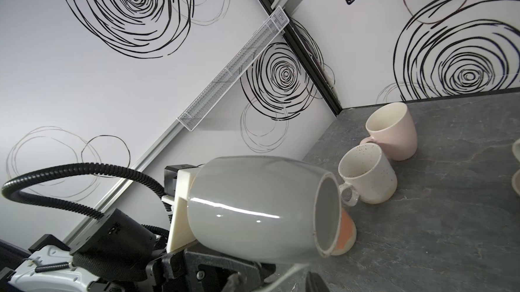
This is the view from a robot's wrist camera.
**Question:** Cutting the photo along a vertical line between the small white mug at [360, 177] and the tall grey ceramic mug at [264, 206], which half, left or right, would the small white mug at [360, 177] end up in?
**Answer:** right

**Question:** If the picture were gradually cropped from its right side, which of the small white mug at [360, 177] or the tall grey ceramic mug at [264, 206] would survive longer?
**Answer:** the tall grey ceramic mug

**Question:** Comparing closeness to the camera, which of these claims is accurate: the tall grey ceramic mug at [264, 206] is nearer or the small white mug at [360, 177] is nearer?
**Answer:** the tall grey ceramic mug is nearer

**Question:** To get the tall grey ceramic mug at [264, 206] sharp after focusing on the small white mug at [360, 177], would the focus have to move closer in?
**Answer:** yes

